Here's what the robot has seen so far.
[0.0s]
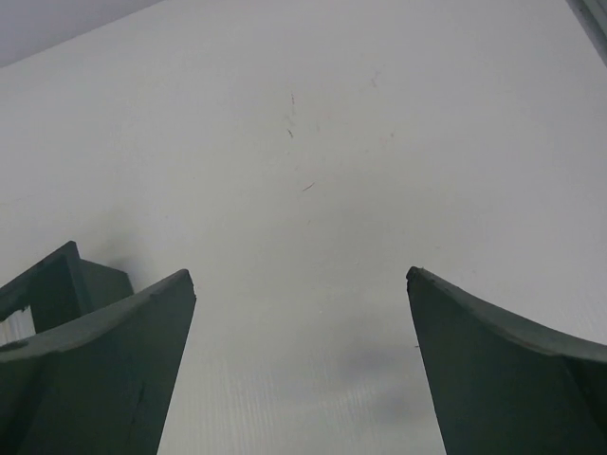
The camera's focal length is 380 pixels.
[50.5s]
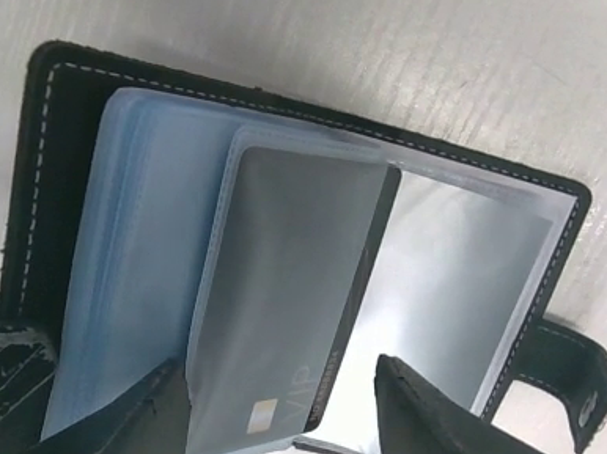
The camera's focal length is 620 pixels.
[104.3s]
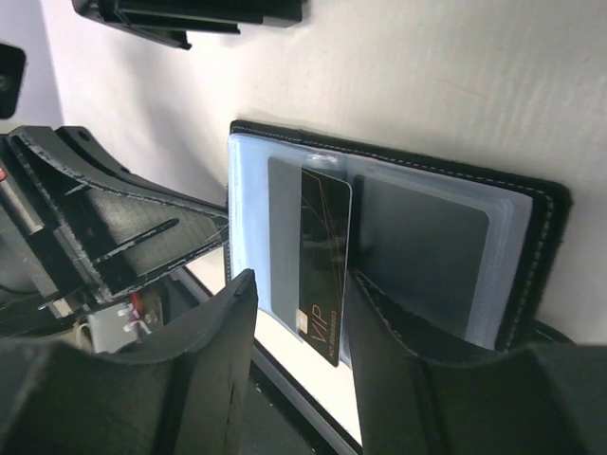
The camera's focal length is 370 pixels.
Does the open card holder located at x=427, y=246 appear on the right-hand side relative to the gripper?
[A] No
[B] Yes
[B]
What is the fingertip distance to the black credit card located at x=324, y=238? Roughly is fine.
19 mm
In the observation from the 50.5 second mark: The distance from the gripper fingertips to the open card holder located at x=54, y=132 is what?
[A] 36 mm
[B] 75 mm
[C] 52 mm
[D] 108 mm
[B]
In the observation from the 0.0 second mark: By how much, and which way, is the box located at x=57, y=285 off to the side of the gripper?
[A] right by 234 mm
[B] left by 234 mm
[B]
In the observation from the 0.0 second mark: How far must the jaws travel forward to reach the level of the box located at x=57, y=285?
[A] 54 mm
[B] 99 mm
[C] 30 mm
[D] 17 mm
[B]
